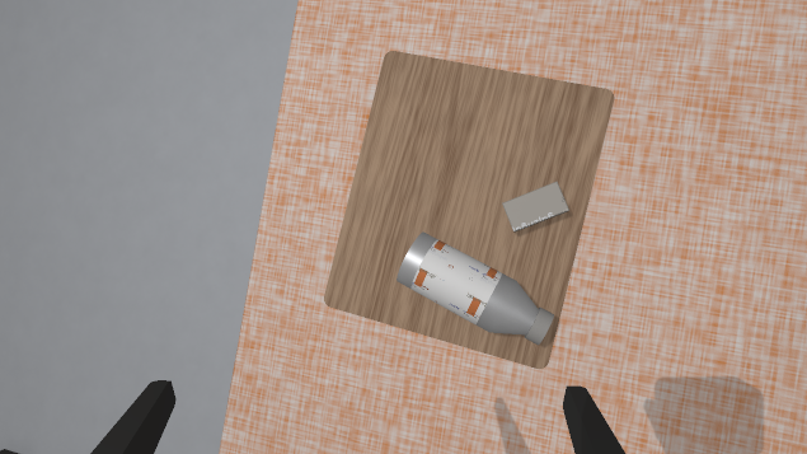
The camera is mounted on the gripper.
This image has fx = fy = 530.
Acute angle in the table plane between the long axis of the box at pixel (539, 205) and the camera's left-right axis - 21°
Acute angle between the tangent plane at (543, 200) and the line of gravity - 90°
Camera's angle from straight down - 13°
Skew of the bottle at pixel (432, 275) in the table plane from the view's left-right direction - 28°
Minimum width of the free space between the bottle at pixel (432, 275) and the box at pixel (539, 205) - 0.037 m
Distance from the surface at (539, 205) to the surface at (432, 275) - 0.113 m
